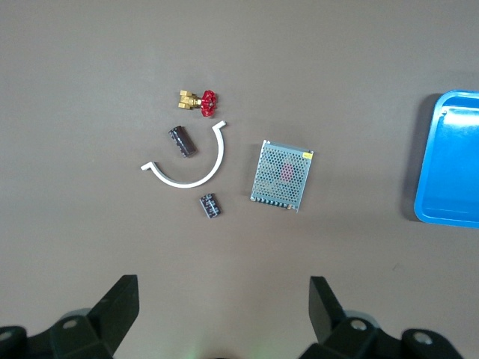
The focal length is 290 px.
Input: Where would you grab the white arc bracket, its right or left side, to pull it in toward the middle of the image?
Output: right
Input: If a spotlight crossed the photo starting at the right edge, would it light the white arc bracket before or after lighting the centre?
Output: after
